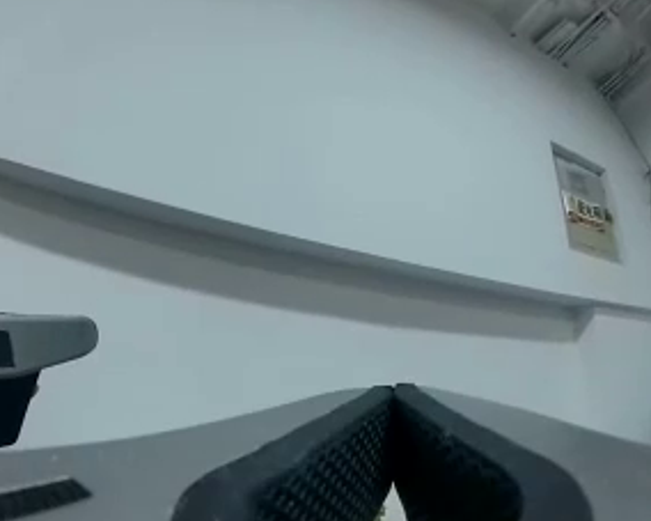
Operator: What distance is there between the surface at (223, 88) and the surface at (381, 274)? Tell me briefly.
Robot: Somewhere around 29.4 in.
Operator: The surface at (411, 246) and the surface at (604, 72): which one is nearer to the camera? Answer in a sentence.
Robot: That's the surface at (411, 246).
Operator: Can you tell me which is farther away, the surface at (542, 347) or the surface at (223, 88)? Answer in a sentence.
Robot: The surface at (542, 347) is deeper.
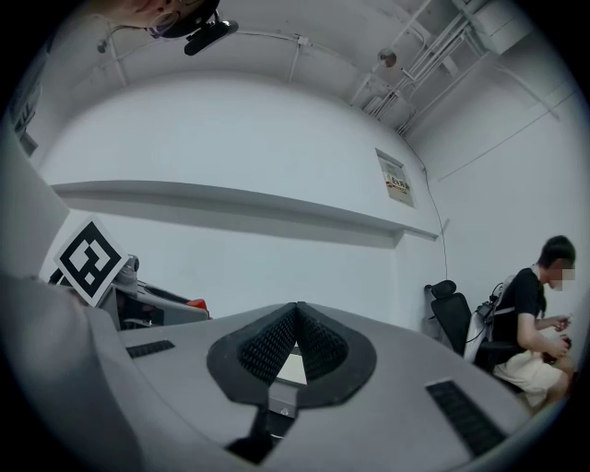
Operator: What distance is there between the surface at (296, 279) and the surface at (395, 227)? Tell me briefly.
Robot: Somewhere around 34.2 in.
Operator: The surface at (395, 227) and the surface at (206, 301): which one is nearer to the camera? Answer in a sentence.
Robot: That's the surface at (206, 301).
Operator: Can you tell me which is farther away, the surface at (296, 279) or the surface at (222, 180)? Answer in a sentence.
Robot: The surface at (296, 279) is deeper.
